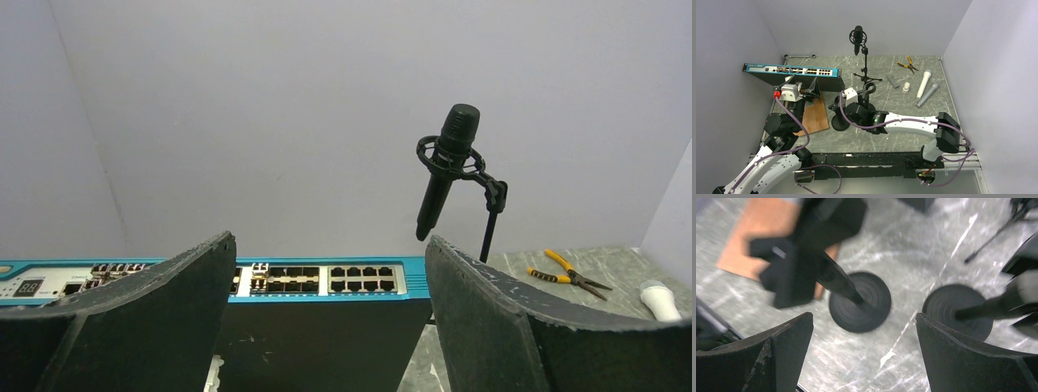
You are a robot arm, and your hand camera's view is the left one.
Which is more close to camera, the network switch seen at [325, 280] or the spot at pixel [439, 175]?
Closer: the network switch seen at [325, 280]
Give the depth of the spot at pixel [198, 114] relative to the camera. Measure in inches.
The spot at pixel [198, 114] sits about 24.6 inches away.
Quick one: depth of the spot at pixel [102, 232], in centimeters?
Approximately 62.1 centimeters.
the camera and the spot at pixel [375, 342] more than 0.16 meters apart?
Yes
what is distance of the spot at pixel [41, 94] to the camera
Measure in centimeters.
That's 48.5 centimeters.
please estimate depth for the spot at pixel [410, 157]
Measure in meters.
That's 0.705 meters.
